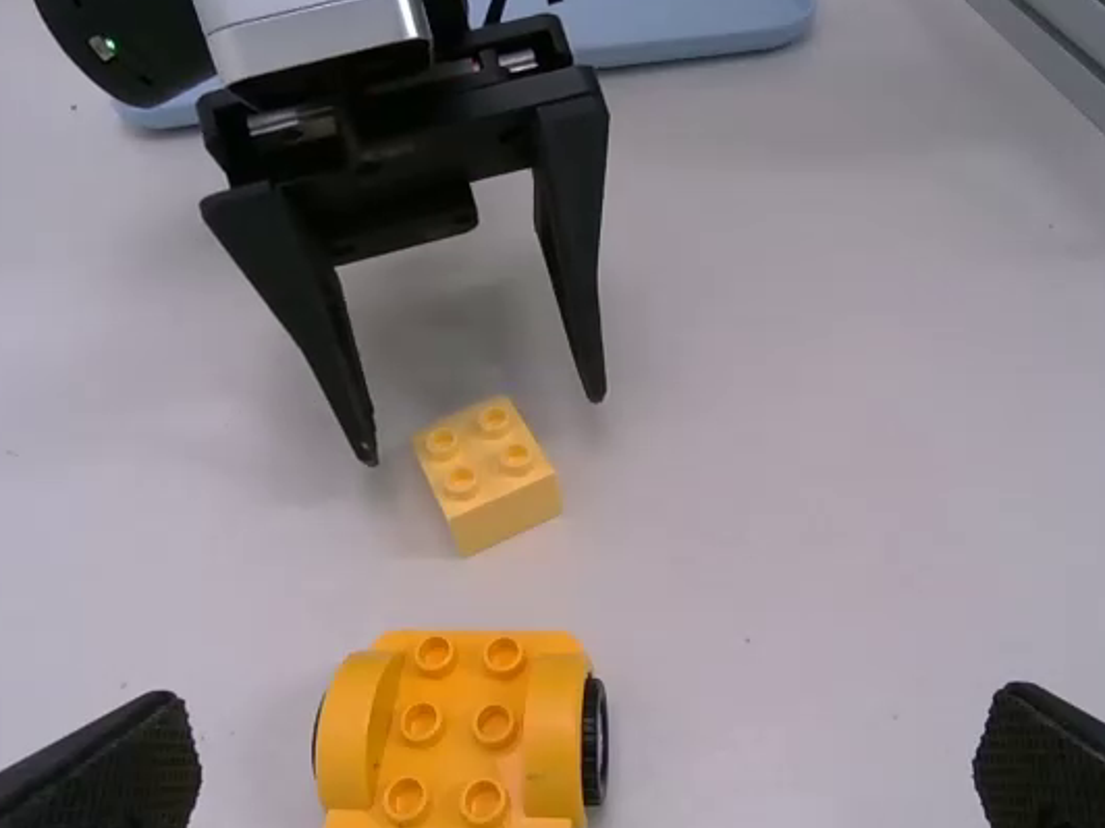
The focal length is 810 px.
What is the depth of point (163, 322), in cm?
31.8
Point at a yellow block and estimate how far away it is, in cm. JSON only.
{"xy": [491, 474], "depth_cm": 22.6}
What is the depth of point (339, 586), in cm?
22.8
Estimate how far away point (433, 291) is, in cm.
31.4
